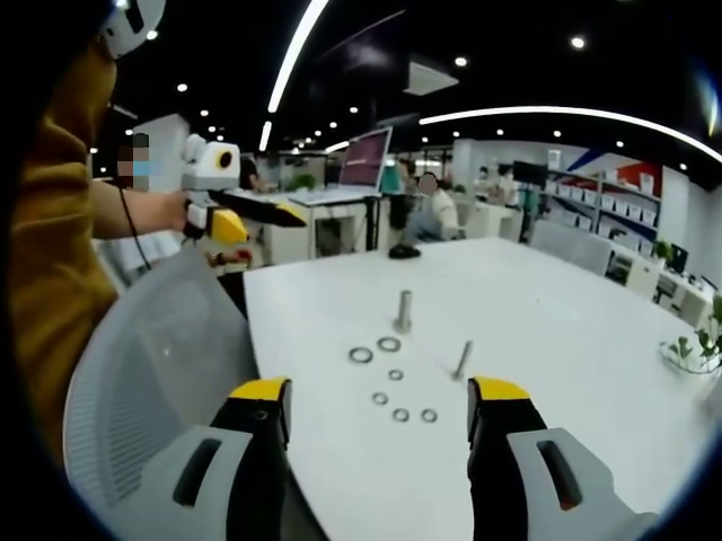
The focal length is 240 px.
I need the actual distance from point (194, 207) to point (502, 165), not the on-screen one.
Answer: 4850 mm
How much extra depth does point (529, 100) have over point (480, 272)?
Answer: 1763 mm
Looking at this photo, what's the depth of point (194, 207)?
Answer: 213 mm
If I drew a straight line from point (529, 100) to point (480, 272), how long would it be?
Answer: 4028 mm
Is it point (230, 455) or point (252, 204) that's closer to the camera?
Answer: point (230, 455)
What is the depth value of point (502, 165)?
Answer: 3676 mm
What's the z-distance of point (280, 384) from the camera?
Answer: 131 mm
